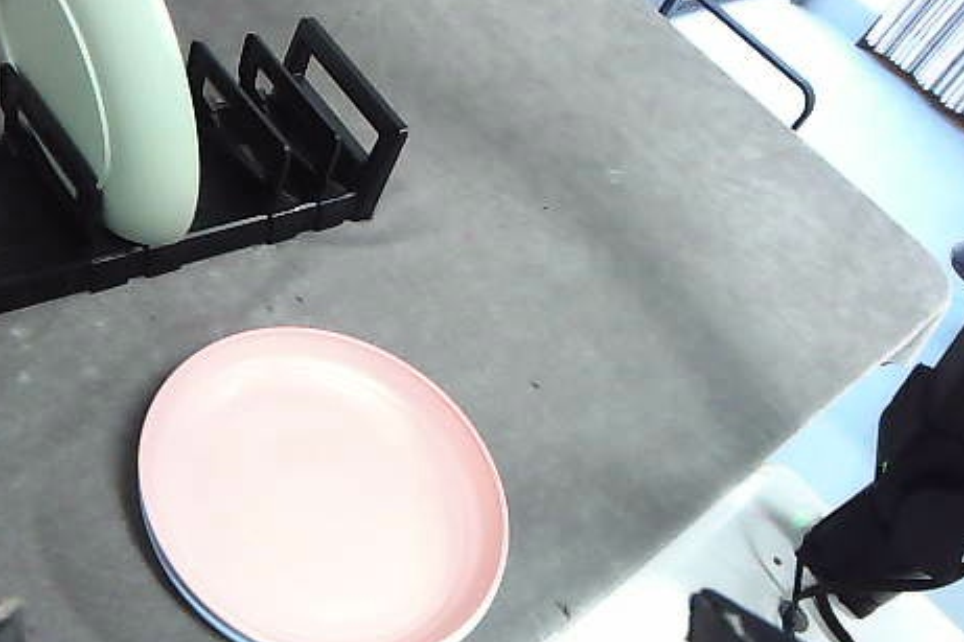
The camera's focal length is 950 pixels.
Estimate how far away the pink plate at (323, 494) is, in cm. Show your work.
Physical size ~ 19.9 cm
Opposite edges: (150, 412), (496, 585)
Size in pixels = sqrt((496 - 150)**2 + (585 - 412)**2) = 387 px
Distance from the camera = focal length * physical size / size in pixels = 950 * 19.9 / 387 = 48.9 cm
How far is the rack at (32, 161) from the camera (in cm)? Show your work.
Physical size ~ 13.2 cm
Opposite edges: (5, 64), (69, 294)
Size in pixels = sqrt((69 - 5)**2 + (294 - 64)**2) = 239 px
Distance from the camera = focal length * physical size / size in pixels = 950 * 13.2 / 239 = 52.5 cm
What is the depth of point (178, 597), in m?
0.463
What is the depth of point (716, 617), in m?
0.112
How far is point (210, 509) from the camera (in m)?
0.487
